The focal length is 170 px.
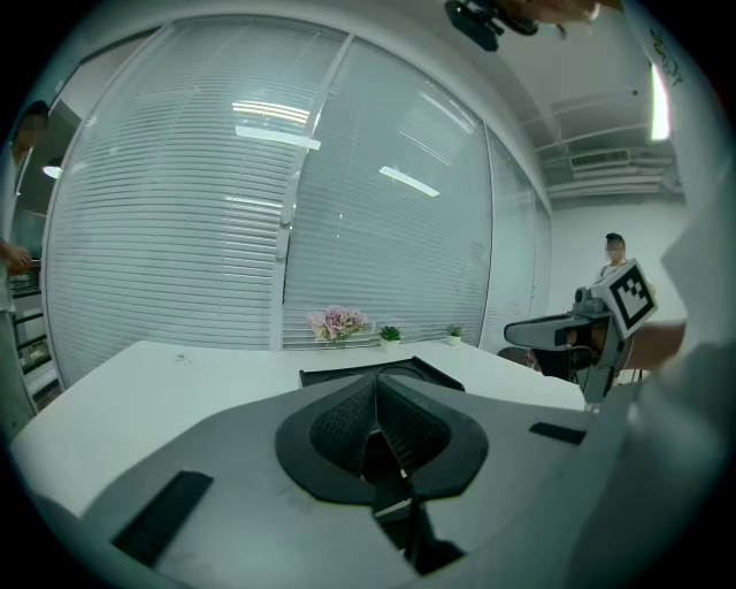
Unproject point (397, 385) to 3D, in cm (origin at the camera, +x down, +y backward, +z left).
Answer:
(5.3, -8.8, -1.4)

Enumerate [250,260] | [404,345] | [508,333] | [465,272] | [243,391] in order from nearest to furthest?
[508,333]
[243,391]
[250,260]
[404,345]
[465,272]

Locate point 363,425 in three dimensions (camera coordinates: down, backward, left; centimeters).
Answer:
(8.0, -8.7, 0.5)

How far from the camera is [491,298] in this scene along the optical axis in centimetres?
99.7

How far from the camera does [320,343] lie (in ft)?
1.744

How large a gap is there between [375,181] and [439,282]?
501 millimetres

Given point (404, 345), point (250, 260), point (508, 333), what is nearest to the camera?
point (508, 333)

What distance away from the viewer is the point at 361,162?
1.734 feet

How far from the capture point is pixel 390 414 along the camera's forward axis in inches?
3.39

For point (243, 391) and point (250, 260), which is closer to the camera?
point (243, 391)

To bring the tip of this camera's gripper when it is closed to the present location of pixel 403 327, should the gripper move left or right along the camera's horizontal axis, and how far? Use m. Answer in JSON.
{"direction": "right", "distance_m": 0.118}

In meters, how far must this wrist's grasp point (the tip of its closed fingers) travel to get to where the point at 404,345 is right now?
0.583

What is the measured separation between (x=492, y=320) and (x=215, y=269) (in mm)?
1450

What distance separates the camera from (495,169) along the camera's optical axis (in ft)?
3.100

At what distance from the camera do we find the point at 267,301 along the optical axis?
44.5 centimetres

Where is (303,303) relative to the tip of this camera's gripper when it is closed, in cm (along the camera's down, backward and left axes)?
(-1.5, -38.9, 21.5)

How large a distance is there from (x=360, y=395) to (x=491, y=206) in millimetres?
1295

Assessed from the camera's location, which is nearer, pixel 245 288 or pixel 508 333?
pixel 508 333

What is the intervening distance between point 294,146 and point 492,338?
153.1cm

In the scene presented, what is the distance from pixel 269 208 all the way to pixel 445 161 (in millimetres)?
827

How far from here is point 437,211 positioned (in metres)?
0.706

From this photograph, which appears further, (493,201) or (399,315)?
(493,201)

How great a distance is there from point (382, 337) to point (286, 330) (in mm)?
309

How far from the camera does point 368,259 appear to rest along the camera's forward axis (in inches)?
22.96

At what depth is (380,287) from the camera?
615mm

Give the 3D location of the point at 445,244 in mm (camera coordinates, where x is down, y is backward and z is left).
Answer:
(-211, -747, -339)

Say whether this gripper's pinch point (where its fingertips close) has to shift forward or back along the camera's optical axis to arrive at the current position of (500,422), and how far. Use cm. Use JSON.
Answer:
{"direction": "back", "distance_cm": 6.3}
